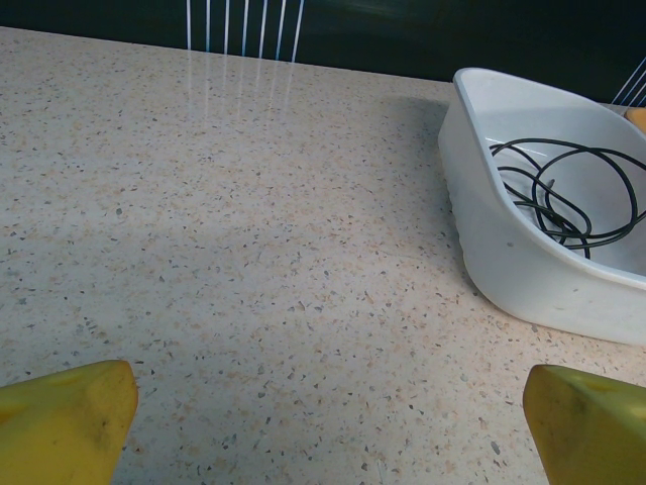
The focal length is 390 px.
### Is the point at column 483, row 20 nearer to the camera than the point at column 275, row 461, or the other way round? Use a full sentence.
For the point at column 275, row 461 versus the point at column 483, row 20, closer to the camera is the point at column 275, row 461.

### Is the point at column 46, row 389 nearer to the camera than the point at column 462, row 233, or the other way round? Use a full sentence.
For the point at column 462, row 233 versus the point at column 46, row 389, closer to the camera is the point at column 46, row 389.

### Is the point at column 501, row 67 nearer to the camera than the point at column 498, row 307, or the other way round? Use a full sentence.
For the point at column 498, row 307 versus the point at column 501, row 67, closer to the camera is the point at column 498, row 307.

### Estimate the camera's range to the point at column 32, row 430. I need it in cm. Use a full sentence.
From the viewpoint of this photo, the point at column 32, row 430 is 6.3 cm away.

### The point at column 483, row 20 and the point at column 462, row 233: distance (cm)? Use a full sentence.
Going straight from the point at column 483, row 20 to the point at column 462, row 233 covers 33.9 cm.

